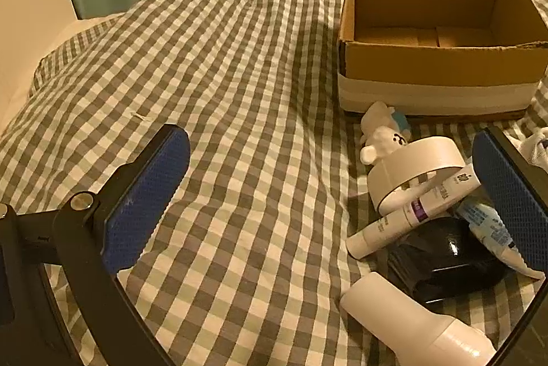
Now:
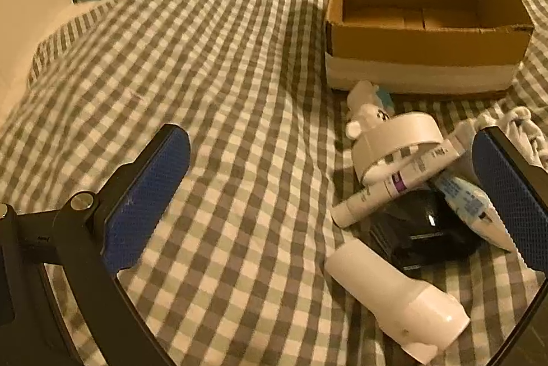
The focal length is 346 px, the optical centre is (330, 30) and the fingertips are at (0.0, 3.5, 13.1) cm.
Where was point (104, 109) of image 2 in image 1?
[102, 129]
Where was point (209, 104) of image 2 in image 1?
[215, 126]
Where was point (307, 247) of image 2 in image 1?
[321, 282]
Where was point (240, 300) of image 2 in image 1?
[248, 341]
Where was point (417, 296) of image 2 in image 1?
[442, 332]
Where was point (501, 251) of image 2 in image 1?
[529, 279]
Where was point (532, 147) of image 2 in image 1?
out of view
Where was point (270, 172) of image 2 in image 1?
[280, 201]
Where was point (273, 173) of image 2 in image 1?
[283, 202]
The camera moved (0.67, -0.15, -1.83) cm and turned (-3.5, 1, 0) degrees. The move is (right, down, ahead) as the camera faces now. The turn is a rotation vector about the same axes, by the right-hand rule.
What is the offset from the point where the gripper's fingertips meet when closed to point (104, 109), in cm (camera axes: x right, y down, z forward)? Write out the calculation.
Match in image 1: (102, 129)
Lens distortion: too large to triangulate
Depth by eye ≈ 24.3 cm
Right of the camera ≈ -19.3 cm
Down from the camera ≈ 6.7 cm
From the fingertips = (right, down, depth) − fingertips = (-19.3, 6.7, 24.3) − (0.0, 3.5, 13.1) = (-19.3, 3.2, 11.2) cm
Between the fingers? no
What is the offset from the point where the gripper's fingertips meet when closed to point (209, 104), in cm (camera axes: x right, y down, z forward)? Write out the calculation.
Match in image 1: (215, 126)
Lens distortion: small
With the camera's turn undone = (215, 126) rotated by (3.5, -1, 0) degrees = (210, 104)
Disparity in x = 210 − 209 = 1 px, too small to triangulate
Depth by eye ≈ 28.8 cm
Right of the camera ≈ -10.7 cm
Down from the camera ≈ 6.5 cm
From the fingertips = (right, down, depth) − fingertips = (-10.7, 6.5, 28.8) − (0.0, 3.5, 13.1) = (-10.7, 3.0, 15.7) cm
Between the fingers? no
